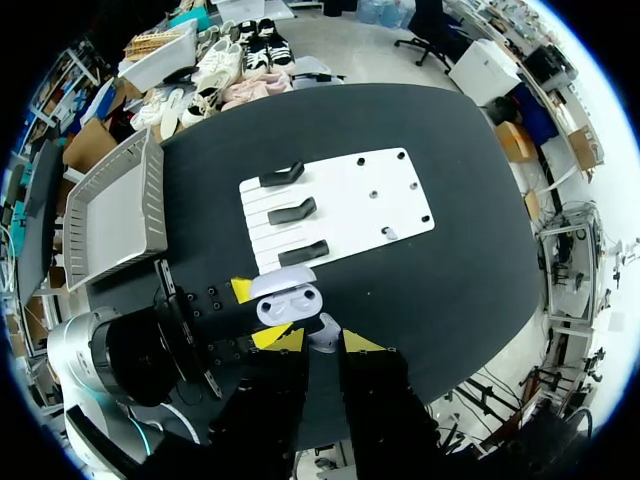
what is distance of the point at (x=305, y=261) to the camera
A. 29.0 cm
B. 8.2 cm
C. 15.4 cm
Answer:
A
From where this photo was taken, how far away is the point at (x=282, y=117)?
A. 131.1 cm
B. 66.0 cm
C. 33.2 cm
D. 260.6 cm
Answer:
C
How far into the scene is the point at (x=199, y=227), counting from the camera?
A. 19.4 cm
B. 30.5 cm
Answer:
B
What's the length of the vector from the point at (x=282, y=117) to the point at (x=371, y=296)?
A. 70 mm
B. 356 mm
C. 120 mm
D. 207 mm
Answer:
B
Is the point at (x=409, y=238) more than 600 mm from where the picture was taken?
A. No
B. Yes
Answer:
A
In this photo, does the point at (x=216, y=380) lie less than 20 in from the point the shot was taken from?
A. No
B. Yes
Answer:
B
